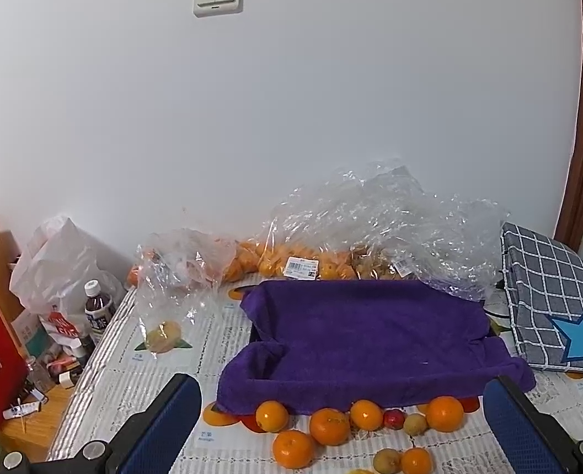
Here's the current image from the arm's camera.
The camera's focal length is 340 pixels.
Of the surface at 81,191 and the surface at 140,49, nearest the camera position is the surface at 140,49.
The depth of the surface at 359,421 is 310 mm.
The surface at 335,92 appears at a camera distance of 583 mm.
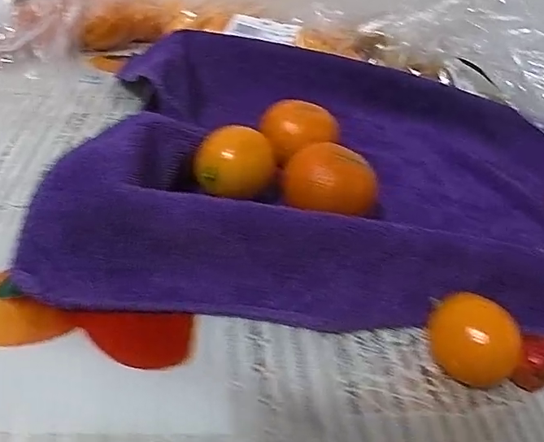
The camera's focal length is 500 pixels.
Of the surface at 193,254 and the surface at 118,402, nearest the camera position is the surface at 118,402.
The depth of the surface at 206,402 is 143 mm.
The surface at 332,64 appears at a camera distance of 343 mm.
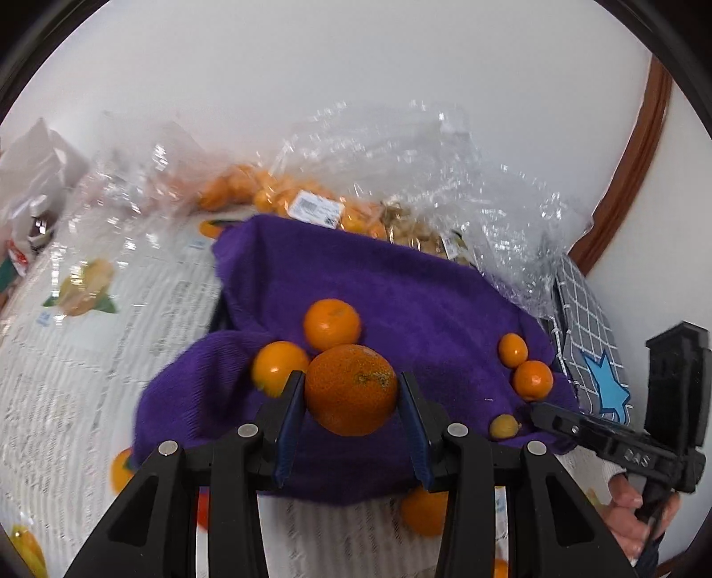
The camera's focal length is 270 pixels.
Of the surface at 436,245 and the surface at 532,436, nearest the camera position is the surface at 532,436.
The depth of the surface at 196,454 is 69 mm.
The surface at 525,205 appears at a camera distance of 274 mm.
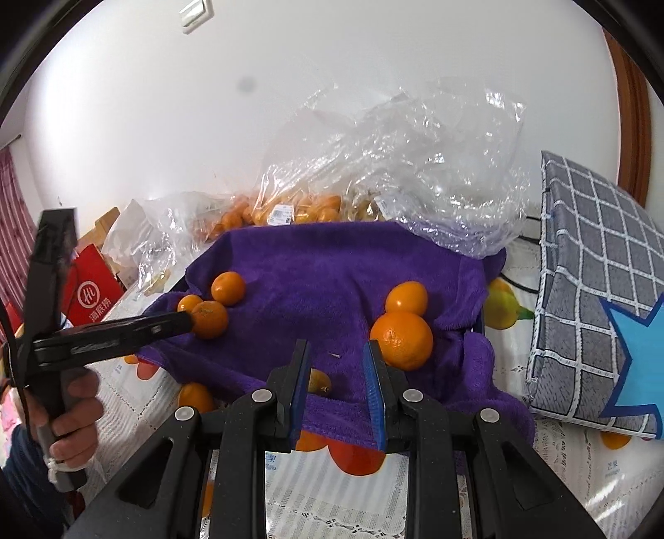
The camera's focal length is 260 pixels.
Of the surface at 421,352 and the surface at 444,300, nearest the camera position is the surface at 421,352.
The depth of the surface at 387,288 is 239 mm.
The surface at 504,180 appears at a camera distance of 198 mm.
